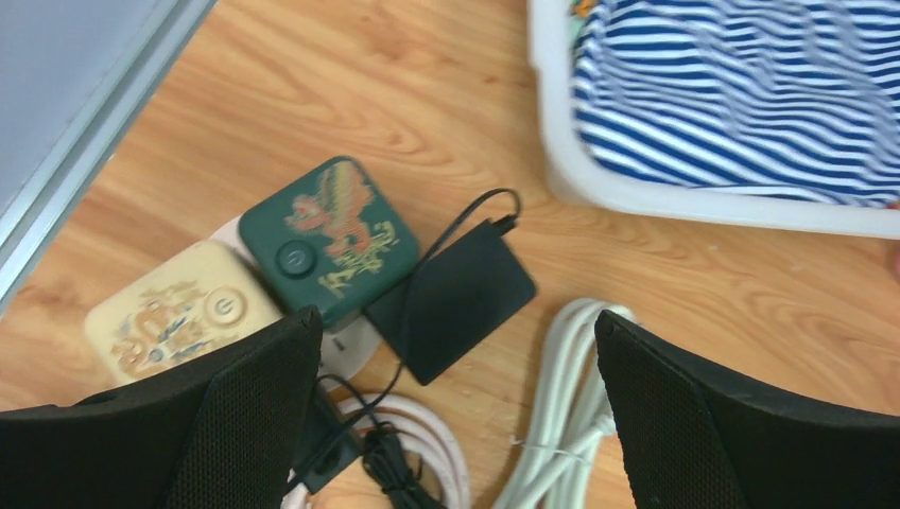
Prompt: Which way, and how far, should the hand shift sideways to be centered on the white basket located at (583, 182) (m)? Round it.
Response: About 0.05 metres right, I think.

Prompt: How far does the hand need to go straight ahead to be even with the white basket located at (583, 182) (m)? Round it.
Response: That'd be 0.06 metres.

